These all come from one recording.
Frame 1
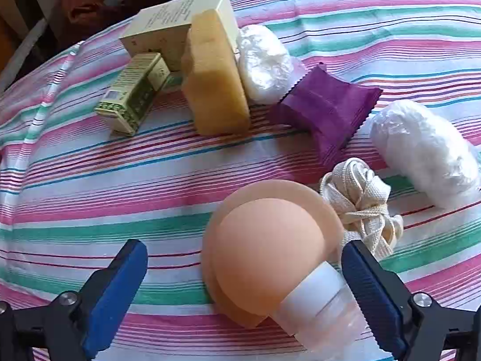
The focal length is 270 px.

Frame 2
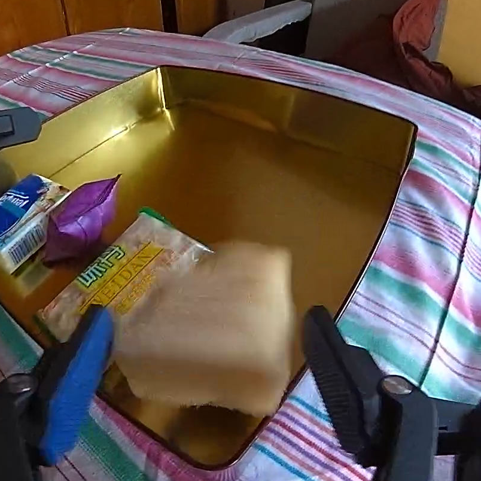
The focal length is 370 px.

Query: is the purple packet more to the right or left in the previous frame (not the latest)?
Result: Right
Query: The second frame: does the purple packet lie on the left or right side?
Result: Left
